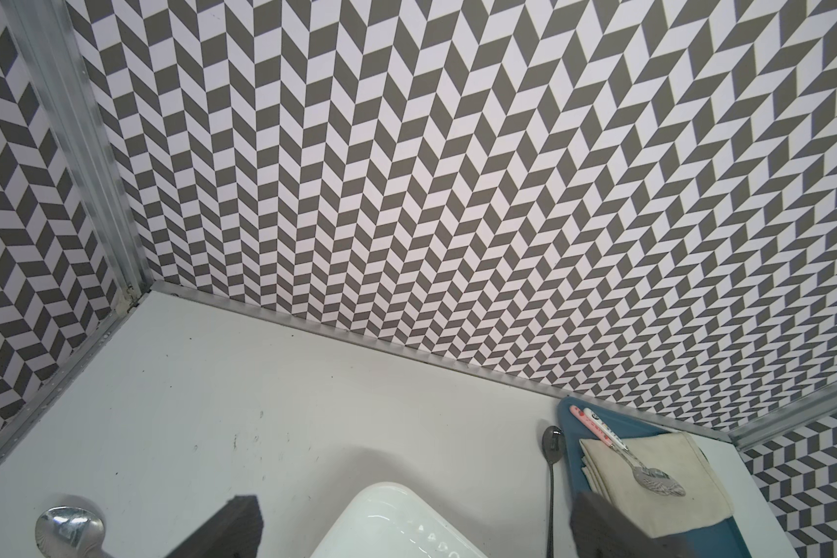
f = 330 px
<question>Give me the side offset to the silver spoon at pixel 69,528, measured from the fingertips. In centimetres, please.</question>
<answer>30.7 to the left</answer>
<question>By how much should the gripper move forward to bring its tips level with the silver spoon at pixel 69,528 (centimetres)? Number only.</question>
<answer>12.6</answer>
